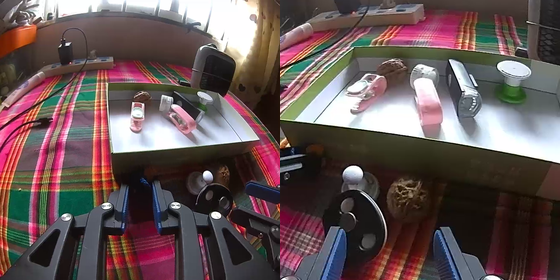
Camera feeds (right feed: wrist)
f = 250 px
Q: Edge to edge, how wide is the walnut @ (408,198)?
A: roughly 26 mm
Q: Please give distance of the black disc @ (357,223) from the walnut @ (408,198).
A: roughly 32 mm
